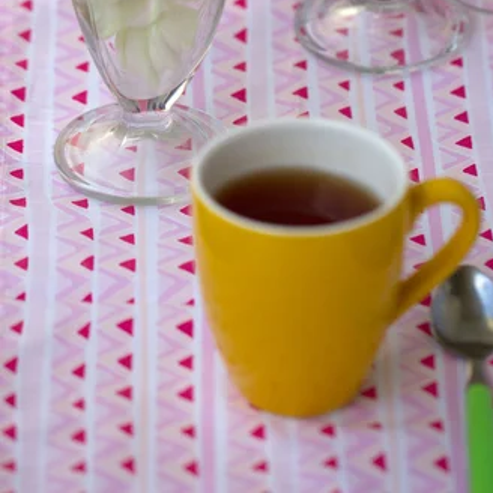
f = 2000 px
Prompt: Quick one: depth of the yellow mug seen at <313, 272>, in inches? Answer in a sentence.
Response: Judging by eye, the yellow mug seen at <313, 272> is 25.6 inches from the camera.

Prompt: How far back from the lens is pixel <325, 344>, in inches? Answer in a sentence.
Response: Measured from the camera, pixel <325, 344> is 26.2 inches away.

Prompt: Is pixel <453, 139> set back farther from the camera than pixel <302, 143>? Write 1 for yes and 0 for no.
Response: 1

